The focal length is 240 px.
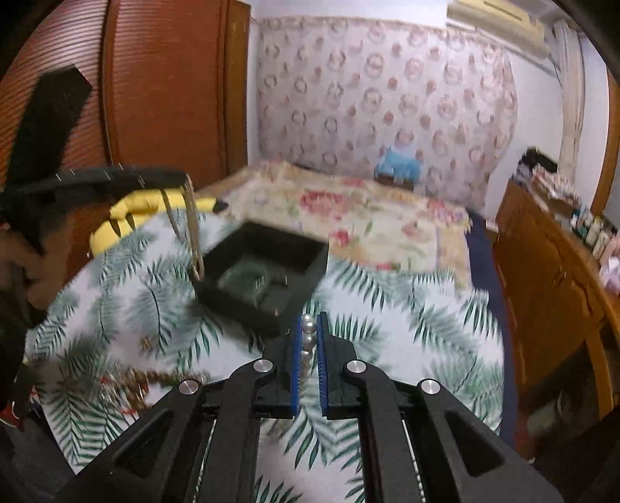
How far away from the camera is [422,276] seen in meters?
0.642

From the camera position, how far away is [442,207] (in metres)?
1.194

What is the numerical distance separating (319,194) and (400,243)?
52.0 centimetres

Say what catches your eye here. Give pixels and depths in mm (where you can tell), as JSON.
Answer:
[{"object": "black box", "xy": [264, 271], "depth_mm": 329}, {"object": "white pearl necklace", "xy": [308, 337]}, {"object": "leaf-print cloth", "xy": [388, 348], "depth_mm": 245}]

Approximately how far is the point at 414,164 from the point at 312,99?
1.029m

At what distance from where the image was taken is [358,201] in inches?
46.43

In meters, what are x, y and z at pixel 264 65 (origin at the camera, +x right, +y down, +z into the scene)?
(-0.409, -1.826, 1.638)

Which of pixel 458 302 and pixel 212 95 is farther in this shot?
pixel 212 95

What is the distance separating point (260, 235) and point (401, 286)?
21.4cm

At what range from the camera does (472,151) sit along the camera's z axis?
142.7 centimetres

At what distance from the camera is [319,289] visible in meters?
0.314

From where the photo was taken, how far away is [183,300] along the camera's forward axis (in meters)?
0.286

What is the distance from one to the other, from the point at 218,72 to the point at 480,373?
1.563 metres

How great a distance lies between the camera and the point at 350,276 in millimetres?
334

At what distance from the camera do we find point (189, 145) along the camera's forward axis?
102.2 centimetres

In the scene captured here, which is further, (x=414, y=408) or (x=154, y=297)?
(x=154, y=297)

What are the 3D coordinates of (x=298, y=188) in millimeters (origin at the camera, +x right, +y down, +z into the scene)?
(-54, -402, 1274)

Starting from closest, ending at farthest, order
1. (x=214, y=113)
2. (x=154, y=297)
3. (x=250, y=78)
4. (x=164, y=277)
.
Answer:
(x=154, y=297) < (x=164, y=277) < (x=214, y=113) < (x=250, y=78)
